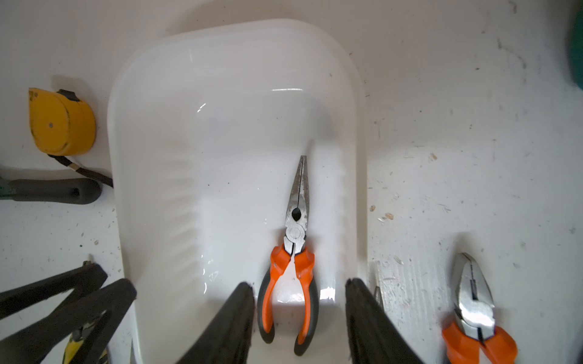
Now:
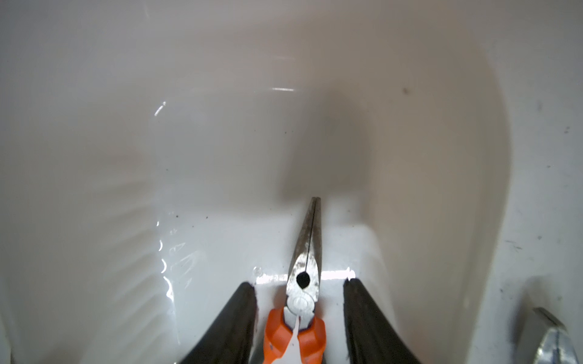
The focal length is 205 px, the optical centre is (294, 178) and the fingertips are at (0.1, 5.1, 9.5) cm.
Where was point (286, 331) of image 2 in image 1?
[285, 255]
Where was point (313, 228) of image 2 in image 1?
[302, 176]
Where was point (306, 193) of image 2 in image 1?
[294, 157]
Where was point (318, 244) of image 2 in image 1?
[306, 187]
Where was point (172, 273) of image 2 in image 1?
[205, 229]
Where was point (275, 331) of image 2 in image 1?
[277, 255]
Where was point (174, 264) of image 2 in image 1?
[207, 222]
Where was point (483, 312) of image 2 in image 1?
[427, 260]
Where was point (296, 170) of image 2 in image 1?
[287, 140]
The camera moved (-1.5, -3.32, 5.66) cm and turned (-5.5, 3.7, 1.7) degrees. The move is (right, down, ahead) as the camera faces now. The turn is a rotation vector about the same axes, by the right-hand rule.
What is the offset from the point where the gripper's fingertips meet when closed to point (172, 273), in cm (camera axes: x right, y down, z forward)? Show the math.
In image 1: (205, 229)
Lens distortion: small
With the camera's turn undone = (205, 229) rotated by (5.5, -3.7, -1.7) degrees = (192, 213)
Shift in y = 213 - 273 = -60 px
Pixels from centre = 213 - 178 = 35 px
Depth = (focal length * move down - pixels from centre * move ahead) / shift = (205 * (-3.32) - 35 * 5.66) / (-60) = (-680.6 - 198.1) / (-60) = -878.7 / (-60) = 14.6 cm
Right of the camera ~ -8.7 cm
Down from the camera ~ 6.4 cm
Offset = (right, down, depth) - fingertips = (-8.7, 6.4, 14.6) - (0.1, 5.1, 9.5) = (-8.8, 1.3, 5.1) cm
Would closing now pinch that exact spot? no
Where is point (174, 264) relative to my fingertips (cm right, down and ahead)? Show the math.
In image 1: (207, 222)
Lens distortion: small
With the camera's turn undone = (207, 222) rotated by (5.5, -3.7, -1.7) degrees = (194, 206)
Shift in y = 206 - 264 = -58 px
Pixels from centre = 206 - 178 = 28 px
Depth = (focal length * move down - pixels from centre * move ahead) / shift = (205 * (-3.32) - 28 * 5.66) / (-58) = (-680.6 - 158.48) / (-58) = -839.08 / (-58) = 14.5 cm
Right of the camera ~ -8.6 cm
Down from the camera ~ 5.7 cm
Offset = (right, down, depth) - fingertips = (-8.6, 5.7, 14.5) - (0.1, 5.1, 9.5) = (-8.7, 0.6, 5.0) cm
Would closing now pinch that exact spot? no
